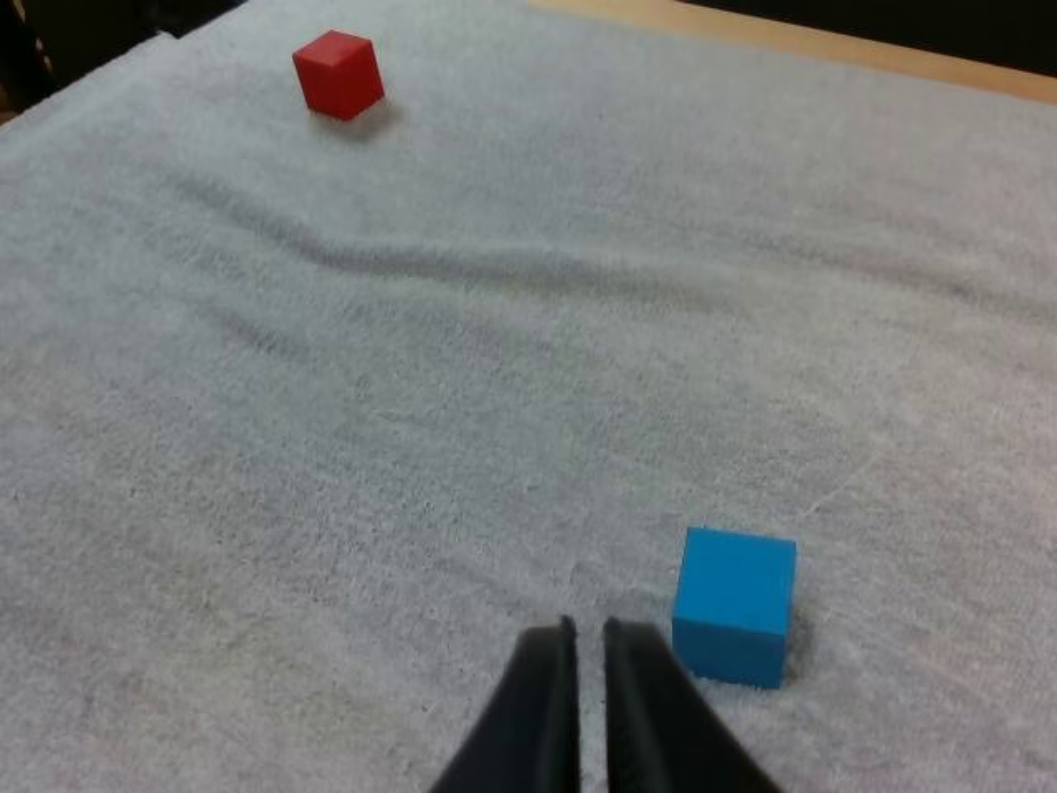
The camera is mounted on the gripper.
**If fog creeps into the image from the top edge, which of the red cube @ (336, 66) or the small blue cube @ (735, 577) is swallowed first?**
The red cube.

**The small blue cube @ (735, 577) sits toward which compass direction, east or west, if this photo was taken with the camera level and looking south?**
West.

**If a visual-servo error is the small blue cube @ (735, 577)'s pixel position minus the red cube @ (336, 66)'s, does the x part of that error point left or right?**
Right.

**Advising a photographer using on-camera flash on two matching objects: which risks being underexposed, the red cube @ (336, 66) or the small blue cube @ (735, 577)?**
The red cube.

**With scissors working up from the picture's bottom, which of the red cube @ (336, 66) or the small blue cube @ (735, 577) do they reach first?**
The small blue cube.

